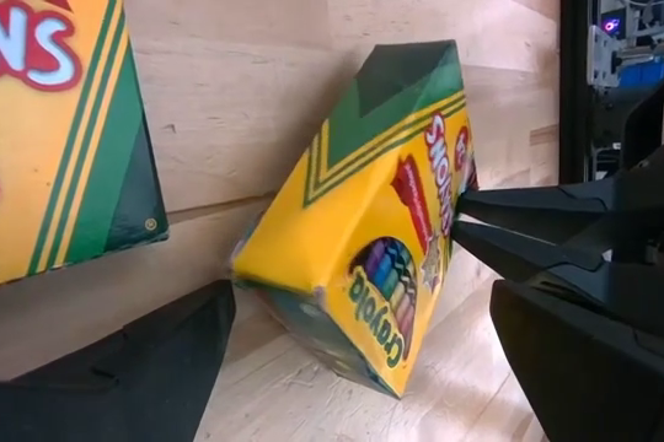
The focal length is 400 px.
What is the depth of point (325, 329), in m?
0.102
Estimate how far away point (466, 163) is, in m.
0.157
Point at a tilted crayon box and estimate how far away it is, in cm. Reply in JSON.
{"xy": [368, 233], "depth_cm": 10.0}
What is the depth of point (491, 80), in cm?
23.1
